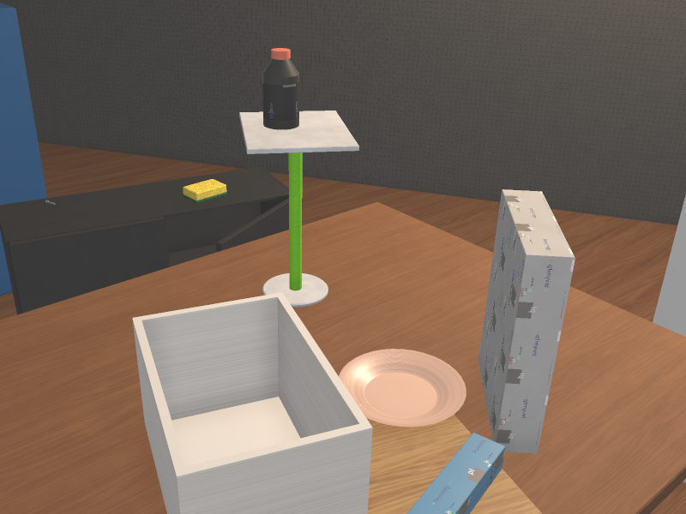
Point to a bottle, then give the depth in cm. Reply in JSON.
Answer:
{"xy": [280, 92], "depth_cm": 115.6}

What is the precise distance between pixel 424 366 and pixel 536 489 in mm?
270

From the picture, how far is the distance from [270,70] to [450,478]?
0.681 m

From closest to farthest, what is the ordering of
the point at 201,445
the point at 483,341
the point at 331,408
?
the point at 331,408, the point at 201,445, the point at 483,341

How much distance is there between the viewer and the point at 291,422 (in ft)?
3.264

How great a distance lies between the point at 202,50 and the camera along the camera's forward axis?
3648 millimetres

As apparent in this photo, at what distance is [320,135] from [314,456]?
0.591 meters

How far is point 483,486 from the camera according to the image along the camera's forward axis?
0.875 meters

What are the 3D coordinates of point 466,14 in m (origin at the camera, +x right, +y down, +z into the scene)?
(0.552, -1.087, 3.220)

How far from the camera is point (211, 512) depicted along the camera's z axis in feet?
2.304

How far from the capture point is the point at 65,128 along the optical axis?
4.081m

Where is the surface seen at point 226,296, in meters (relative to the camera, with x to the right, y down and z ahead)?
(-0.212, 0.073, 1.309)

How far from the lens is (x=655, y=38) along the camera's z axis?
304.7cm

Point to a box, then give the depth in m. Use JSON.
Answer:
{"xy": [523, 318], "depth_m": 0.866}

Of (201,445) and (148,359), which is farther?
(201,445)

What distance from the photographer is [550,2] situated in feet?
10.172

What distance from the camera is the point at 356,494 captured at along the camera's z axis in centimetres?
77.1

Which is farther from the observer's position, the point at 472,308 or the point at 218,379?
the point at 472,308

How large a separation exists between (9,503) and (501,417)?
24.19 inches
